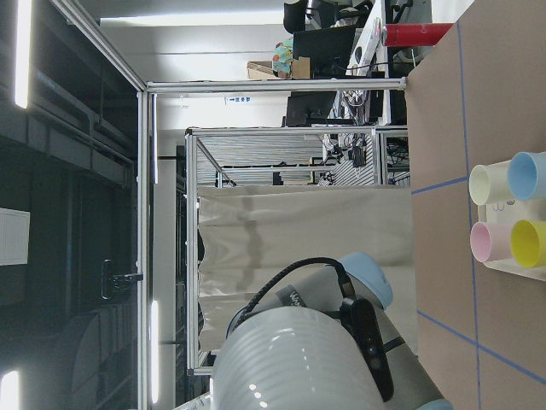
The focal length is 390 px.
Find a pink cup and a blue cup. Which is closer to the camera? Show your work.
Pink cup: at (490, 238), depth ≈ 70.4 cm
Blue cup: at (527, 166), depth ≈ 62.3 cm
Depths: 62.3 < 70.4
Closer: blue cup
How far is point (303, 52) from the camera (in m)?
2.092
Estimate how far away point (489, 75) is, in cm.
84.9
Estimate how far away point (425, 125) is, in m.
1.208
